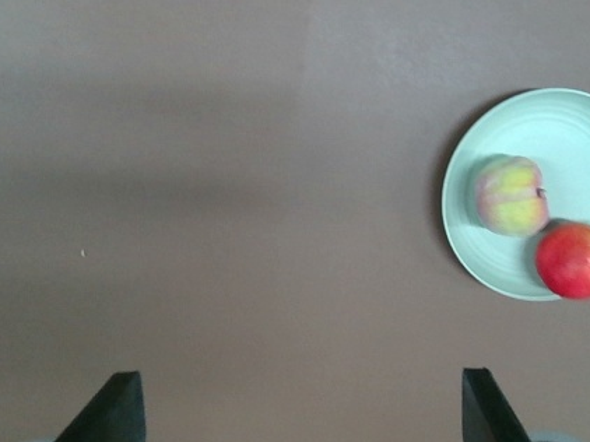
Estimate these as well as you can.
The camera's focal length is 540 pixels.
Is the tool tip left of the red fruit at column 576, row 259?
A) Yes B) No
A) Yes
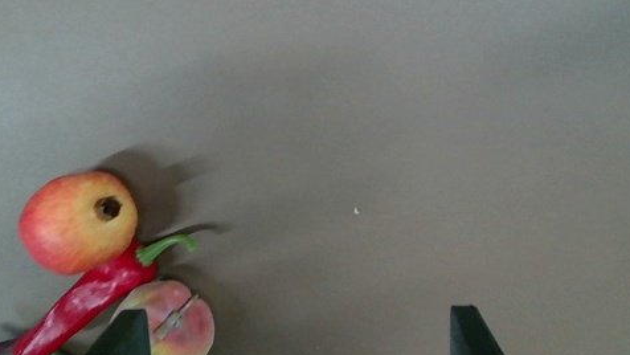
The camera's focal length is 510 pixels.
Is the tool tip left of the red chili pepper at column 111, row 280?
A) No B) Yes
A) No
